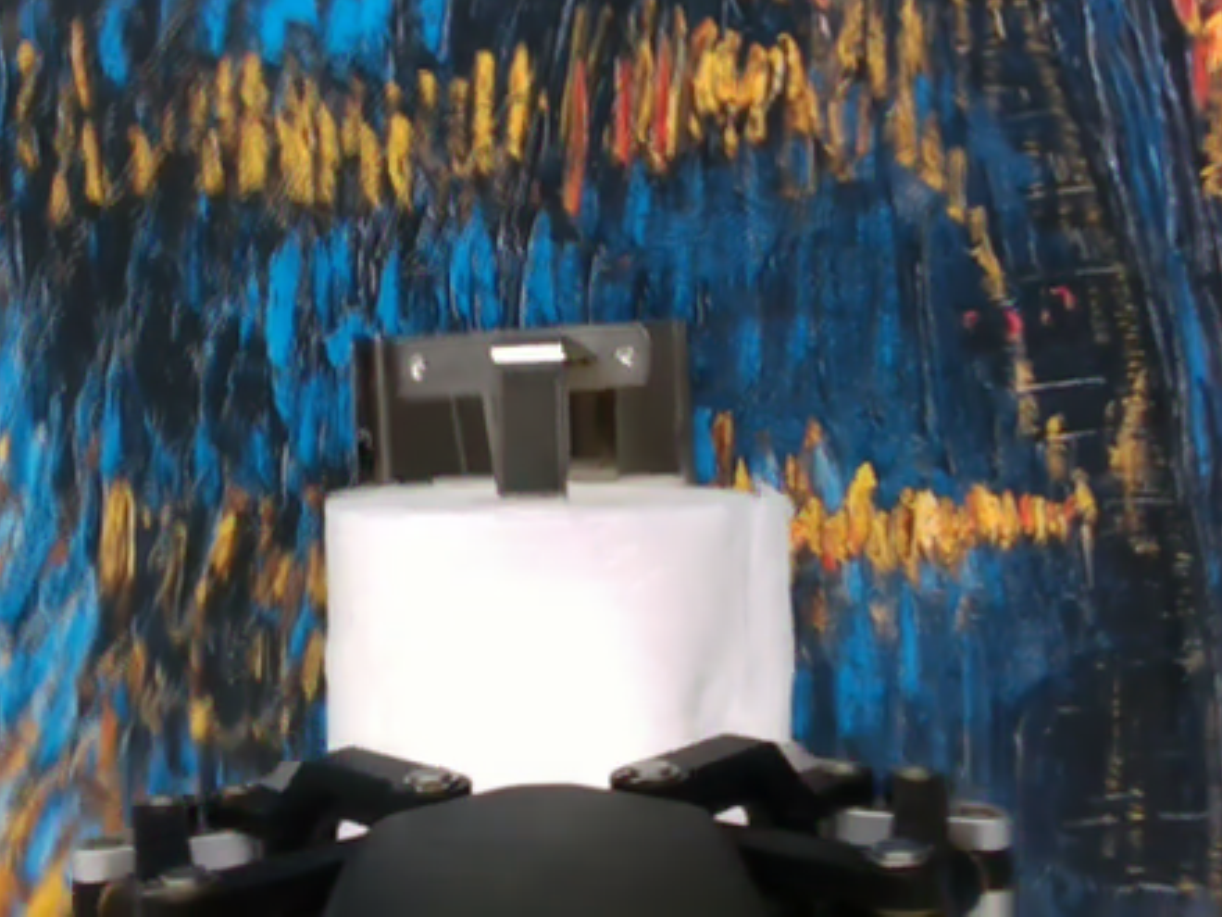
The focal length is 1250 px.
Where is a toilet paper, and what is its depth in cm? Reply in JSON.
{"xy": [559, 626], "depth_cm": 27.4}
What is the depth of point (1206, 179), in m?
0.381
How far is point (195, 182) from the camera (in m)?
0.396
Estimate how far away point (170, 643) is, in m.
0.393
